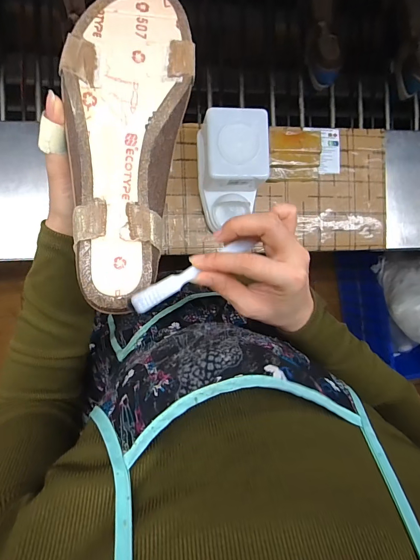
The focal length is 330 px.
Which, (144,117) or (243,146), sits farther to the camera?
(243,146)

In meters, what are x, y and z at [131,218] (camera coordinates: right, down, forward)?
(-0.061, -0.048, 0.251)

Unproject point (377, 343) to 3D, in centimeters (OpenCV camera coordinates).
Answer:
(65.1, 24.3, 129.8)

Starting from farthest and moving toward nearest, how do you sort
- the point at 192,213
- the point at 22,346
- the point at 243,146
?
the point at 192,213 → the point at 243,146 → the point at 22,346

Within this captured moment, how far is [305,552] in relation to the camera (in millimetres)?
159

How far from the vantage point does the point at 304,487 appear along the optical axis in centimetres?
18.5

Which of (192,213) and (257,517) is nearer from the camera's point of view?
(257,517)

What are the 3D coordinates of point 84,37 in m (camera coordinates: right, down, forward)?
(-0.090, -0.173, 0.227)

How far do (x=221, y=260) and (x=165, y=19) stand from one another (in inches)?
7.60

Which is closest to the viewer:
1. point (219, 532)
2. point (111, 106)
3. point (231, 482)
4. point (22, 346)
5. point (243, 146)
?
point (219, 532)

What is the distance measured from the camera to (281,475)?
18.9cm

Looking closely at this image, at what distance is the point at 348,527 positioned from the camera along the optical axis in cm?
17.1

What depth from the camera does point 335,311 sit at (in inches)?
56.71

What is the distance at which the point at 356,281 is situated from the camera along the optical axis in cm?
139.5

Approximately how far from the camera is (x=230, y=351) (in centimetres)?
23.2

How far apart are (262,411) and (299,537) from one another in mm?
74

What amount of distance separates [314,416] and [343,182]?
1.744ft

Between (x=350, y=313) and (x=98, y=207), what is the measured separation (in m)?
1.36

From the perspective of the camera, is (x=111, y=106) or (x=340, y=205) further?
(x=340, y=205)

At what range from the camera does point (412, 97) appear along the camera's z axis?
712mm

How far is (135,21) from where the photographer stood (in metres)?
0.24

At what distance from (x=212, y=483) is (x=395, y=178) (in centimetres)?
68.5

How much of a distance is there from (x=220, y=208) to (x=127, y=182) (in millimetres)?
336
